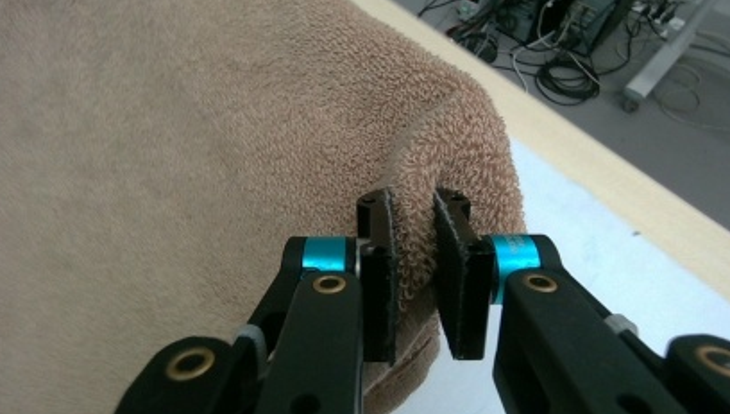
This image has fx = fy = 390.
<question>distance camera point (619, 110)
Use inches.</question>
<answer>~50.0 in</answer>
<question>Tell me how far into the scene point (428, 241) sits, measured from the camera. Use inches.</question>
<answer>~3.8 in</answer>
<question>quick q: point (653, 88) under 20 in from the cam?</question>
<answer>No</answer>
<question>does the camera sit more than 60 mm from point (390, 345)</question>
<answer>Yes</answer>
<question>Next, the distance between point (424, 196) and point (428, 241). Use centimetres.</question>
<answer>~1.2 cm</answer>
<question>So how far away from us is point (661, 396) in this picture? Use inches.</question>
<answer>~1.8 in</answer>
